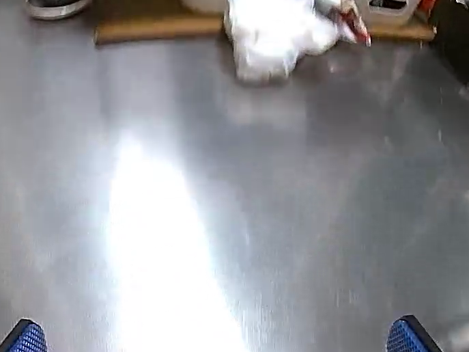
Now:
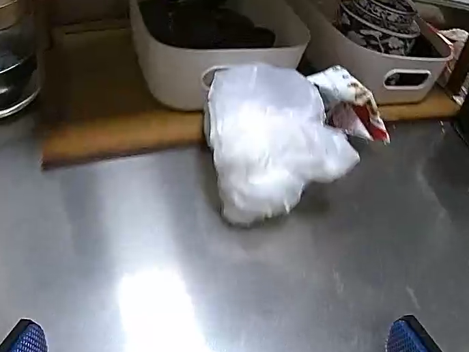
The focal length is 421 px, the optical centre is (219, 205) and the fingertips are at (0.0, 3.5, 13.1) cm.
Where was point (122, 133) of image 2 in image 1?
[160, 24]
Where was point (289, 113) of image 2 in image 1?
[289, 3]
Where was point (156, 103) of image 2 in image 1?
[186, 8]
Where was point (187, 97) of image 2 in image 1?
[211, 3]
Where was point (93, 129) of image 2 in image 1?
[137, 21]
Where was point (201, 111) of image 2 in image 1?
[222, 13]
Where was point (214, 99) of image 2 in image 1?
out of view
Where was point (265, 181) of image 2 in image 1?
[269, 47]
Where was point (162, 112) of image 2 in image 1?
[191, 13]
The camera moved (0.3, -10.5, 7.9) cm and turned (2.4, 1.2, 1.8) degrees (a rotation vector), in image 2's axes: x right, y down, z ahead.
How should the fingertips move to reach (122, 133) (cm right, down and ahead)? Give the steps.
Same point in image 1: (160, 24)
Lens distortion: too large to triangulate
Estimated depth ≈ 32.1 cm
Right of the camera ≈ -7.6 cm
Down from the camera ≈ -5.6 cm
Offset = (right, down, depth) - fingertips = (-7.6, -5.6, 32.1) - (0.0, 3.5, 13.1) = (-7.6, -9.1, 19.0) cm
Between the fingers? no
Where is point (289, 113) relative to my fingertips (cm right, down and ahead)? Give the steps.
Same point in image 1: (289, 3)
Lens distortion: too large to triangulate
Estimated depth ≈ 26.5 cm
Right of the camera ≈ 4.6 cm
Down from the camera ≈ -6.0 cm
Offset = (right, down, depth) - fingertips = (4.6, -6.0, 26.5) - (0.0, 3.5, 13.1) = (4.6, -9.5, 13.4) cm
Between the fingers? no
